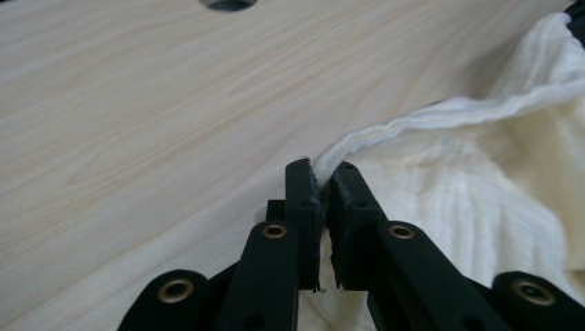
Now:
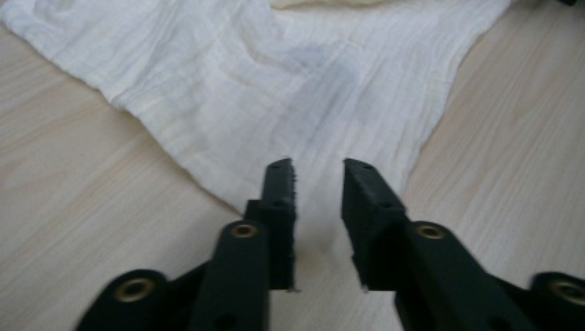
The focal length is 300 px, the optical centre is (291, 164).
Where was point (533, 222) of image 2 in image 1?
out of view
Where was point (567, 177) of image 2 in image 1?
out of view
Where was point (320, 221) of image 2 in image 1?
out of view
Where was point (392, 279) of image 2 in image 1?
on the gripper
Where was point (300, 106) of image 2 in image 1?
out of view
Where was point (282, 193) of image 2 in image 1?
on the gripper
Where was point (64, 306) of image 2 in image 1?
out of view
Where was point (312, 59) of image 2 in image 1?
out of view
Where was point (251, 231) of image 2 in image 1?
on the gripper
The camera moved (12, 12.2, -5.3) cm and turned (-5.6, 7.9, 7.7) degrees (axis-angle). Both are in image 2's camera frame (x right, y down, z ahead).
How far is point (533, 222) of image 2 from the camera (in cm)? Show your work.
Match in image 1: out of view, so can't triangulate
Depth: about 16.7 cm
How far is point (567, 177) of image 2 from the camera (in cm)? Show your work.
Match in image 1: out of view, so can't triangulate
Depth: about 18.4 cm
